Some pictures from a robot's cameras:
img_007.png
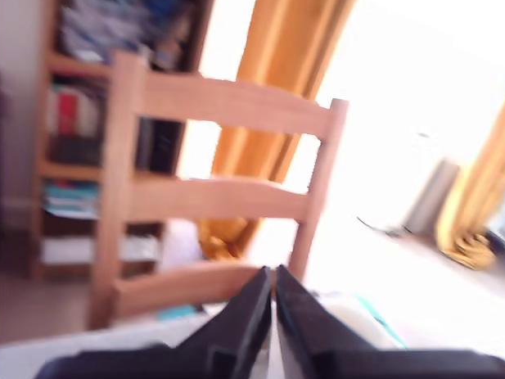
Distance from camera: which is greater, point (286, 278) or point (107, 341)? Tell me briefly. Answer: That's point (107, 341).
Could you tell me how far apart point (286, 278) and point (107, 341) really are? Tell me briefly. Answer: Roughly 32.0 cm.
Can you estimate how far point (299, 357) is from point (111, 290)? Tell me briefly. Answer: They're about 42.5 cm apart.
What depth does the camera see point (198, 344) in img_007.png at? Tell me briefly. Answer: Its depth is about 8.1 cm.
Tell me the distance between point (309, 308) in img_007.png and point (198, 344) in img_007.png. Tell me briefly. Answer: Close to 3.1 cm.
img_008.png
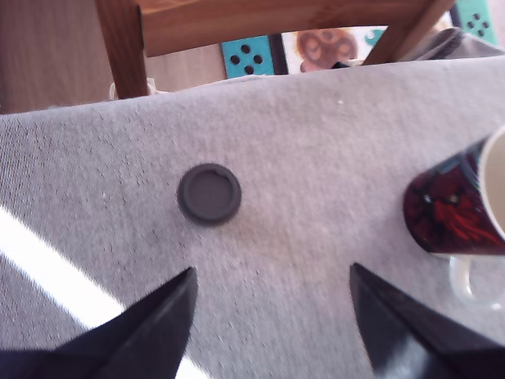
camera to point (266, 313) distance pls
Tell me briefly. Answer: Its depth is about 23.2 cm.
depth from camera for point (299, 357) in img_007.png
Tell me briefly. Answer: Roughly 8.3 cm from the viewpoint.
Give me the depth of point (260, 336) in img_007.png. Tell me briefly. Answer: 10.4 cm or so.
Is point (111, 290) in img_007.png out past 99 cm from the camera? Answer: No
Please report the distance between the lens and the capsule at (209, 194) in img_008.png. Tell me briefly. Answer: Depth: 19.9 cm.
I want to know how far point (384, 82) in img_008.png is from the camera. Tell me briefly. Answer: Depth: 29.1 cm.
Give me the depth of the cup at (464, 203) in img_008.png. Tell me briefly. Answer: About 21.1 cm from the camera.
